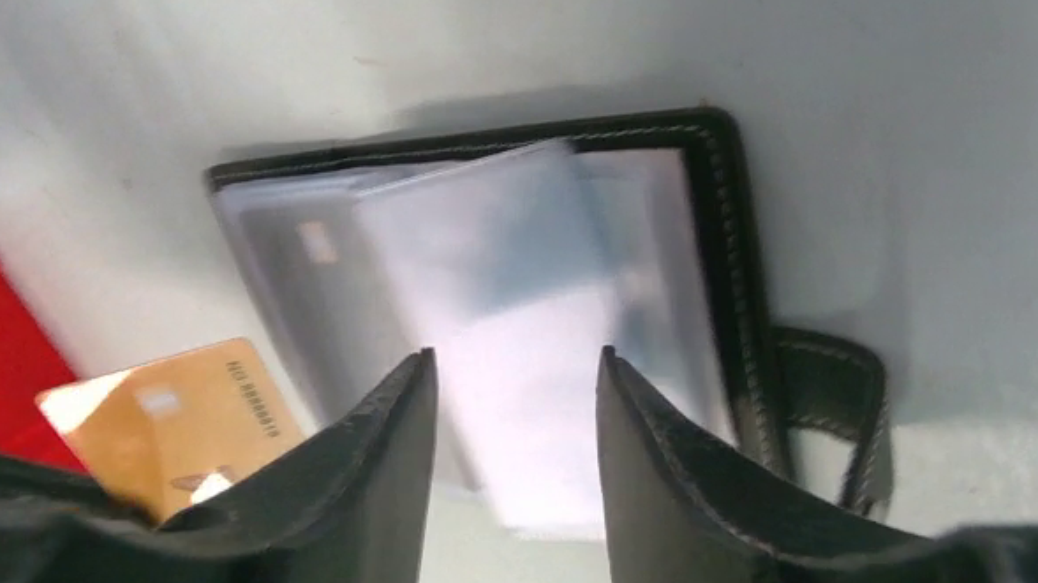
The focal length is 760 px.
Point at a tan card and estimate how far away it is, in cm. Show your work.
Pixel: (177, 423)
Edge pixels: (86, 465), (266, 375)
Apparent size = sqrt((266 - 86)**2 + (465 - 375)**2) = 201 px
Actual size ~ 4.9 cm
Distance from the camera = focal length * actual size / apparent size = 760 * 4.9 / 201 = 18.5 cm
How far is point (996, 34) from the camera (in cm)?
9.5
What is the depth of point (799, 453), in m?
0.14
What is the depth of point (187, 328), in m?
0.29
